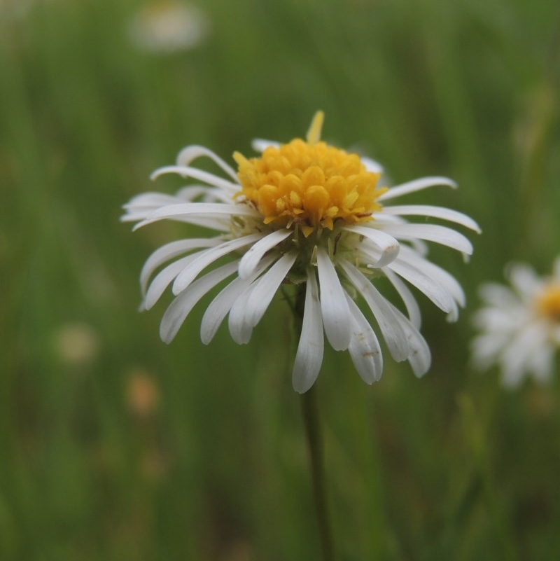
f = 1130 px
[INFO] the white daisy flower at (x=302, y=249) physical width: 2.3 centimeters.
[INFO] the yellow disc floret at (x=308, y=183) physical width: 1.0 centimeters.
